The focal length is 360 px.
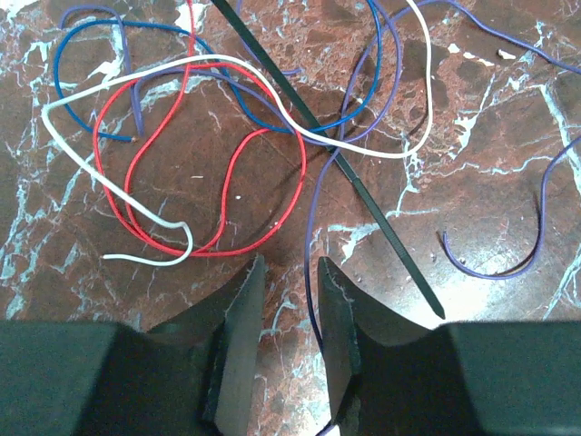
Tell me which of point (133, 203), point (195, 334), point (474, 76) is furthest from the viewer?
point (474, 76)

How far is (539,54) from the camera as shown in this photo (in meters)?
0.200

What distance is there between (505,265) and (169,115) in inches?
7.61

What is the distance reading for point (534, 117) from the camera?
0.196 m

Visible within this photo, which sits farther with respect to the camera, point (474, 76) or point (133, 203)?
point (474, 76)

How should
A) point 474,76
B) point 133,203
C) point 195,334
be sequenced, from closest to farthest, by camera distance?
point 195,334 → point 133,203 → point 474,76

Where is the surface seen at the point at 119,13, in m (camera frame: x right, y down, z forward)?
(-0.093, -0.111, 0.189)

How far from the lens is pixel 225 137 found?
185 millimetres

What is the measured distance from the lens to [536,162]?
193 mm

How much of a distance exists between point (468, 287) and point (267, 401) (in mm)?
118

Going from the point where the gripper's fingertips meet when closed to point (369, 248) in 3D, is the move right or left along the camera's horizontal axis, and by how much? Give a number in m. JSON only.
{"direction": "right", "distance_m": 0.047}

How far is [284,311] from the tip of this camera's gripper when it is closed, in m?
0.039

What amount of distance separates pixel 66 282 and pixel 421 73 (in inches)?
8.47

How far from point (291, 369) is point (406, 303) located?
6.6cm

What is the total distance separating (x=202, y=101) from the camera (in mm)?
186

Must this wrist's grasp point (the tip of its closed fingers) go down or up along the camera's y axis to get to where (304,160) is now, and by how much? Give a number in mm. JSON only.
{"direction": "up", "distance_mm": 48}

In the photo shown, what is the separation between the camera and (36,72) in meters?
0.183

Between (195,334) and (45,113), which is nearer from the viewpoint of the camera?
(195,334)

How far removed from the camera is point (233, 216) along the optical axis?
18.1 centimetres

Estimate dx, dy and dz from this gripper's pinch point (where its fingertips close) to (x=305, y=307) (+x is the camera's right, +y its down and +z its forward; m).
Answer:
(0.013, 0.026, 0.029)

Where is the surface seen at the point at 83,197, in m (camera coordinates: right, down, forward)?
(-0.105, -0.011, 0.177)

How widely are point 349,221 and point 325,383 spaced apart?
82 mm

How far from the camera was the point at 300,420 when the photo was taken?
17.3cm

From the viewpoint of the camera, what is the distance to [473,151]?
19.2 cm

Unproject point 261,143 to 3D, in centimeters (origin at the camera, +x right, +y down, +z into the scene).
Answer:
(-1.5, -3.9, 18.6)

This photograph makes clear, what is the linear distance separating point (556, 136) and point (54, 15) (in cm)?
28.0
